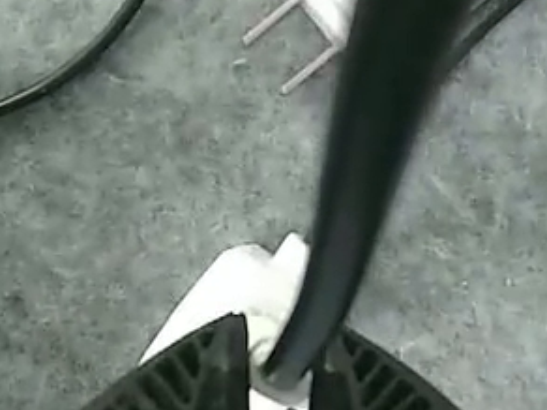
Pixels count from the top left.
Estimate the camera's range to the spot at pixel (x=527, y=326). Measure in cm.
17.2 centimetres
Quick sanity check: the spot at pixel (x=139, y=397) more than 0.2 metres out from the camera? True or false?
False
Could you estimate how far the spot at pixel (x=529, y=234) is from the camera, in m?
0.171 metres
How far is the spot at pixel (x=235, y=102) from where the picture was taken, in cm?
18.4 centimetres
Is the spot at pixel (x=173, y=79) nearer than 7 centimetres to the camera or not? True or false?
False
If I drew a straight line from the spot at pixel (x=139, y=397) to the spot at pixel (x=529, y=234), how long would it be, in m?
0.095 metres
